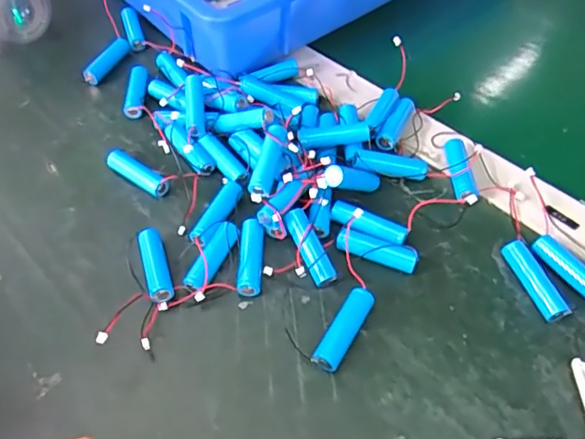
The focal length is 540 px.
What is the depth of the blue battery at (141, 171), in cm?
38.8
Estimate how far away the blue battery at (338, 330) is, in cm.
31.2
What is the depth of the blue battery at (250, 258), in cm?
34.1
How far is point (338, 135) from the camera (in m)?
0.382
